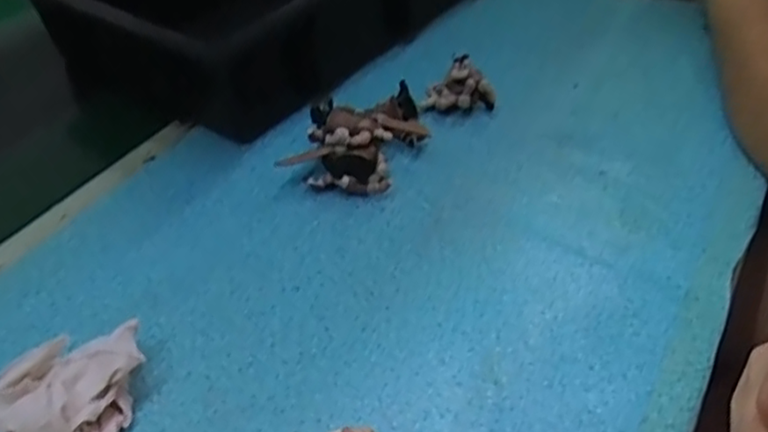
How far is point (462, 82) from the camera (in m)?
0.533
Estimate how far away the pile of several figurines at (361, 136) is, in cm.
50.4
